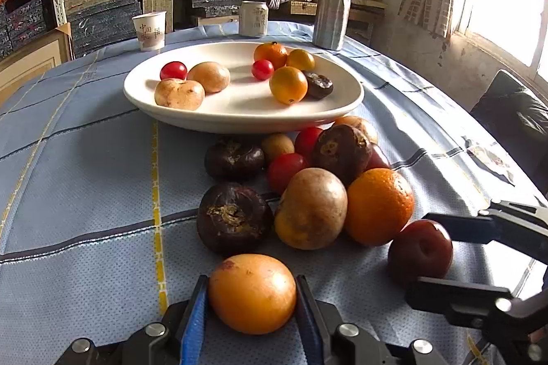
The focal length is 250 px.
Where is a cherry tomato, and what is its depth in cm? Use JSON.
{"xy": [173, 70], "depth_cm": 23.8}
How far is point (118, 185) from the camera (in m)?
0.17
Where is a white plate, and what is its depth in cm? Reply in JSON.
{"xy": [246, 107], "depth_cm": 22.5}
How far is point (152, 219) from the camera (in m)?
0.16
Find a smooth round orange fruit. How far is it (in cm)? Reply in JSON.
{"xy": [251, 287], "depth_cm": 10.0}
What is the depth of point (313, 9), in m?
1.00
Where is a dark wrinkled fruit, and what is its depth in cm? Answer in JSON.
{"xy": [235, 219], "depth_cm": 13.8}
